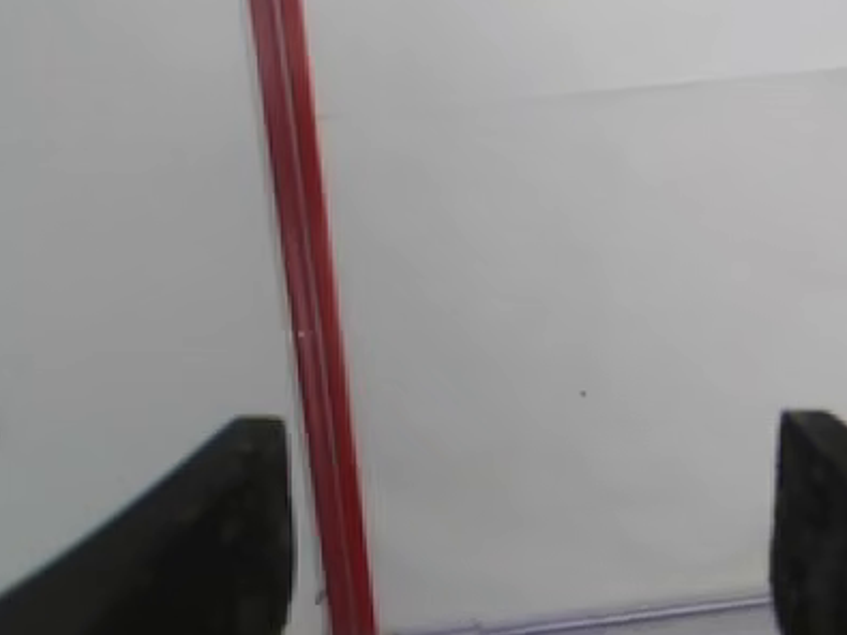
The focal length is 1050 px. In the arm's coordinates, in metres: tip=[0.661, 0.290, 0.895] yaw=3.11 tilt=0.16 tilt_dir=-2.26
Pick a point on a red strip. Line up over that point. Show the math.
Red strip: at (301, 318)
Spot straight below the gripper: (477, 240)
Offset right in the picture ≈ -0.039 m
Offset up in the picture ≈ -0.017 m
Picture right, in the arm's axes = (cos(yaw), sin(yaw)) = (cos(3.11), sin(3.11)) = (-1.000, 0.032)
Picture up, in the arm's axes = (-sin(yaw), cos(yaw)) = (-0.032, -1.000)
Move = offset right × picture right + offset up × picture up = -0.039 × (-1.000, 0.032) + (-0.017) × (-0.032, -1.000) = (0.040, 0.016) m
New position = tip + move = (0.661, 0.290) + (0.040, 0.016) = (0.701, 0.306) m
Distance to move = √(0.040² + 0.016²) = 0.043 m
Lined up to begin with (within 0.02 m)? 0.043 ≥ 0.02, so no
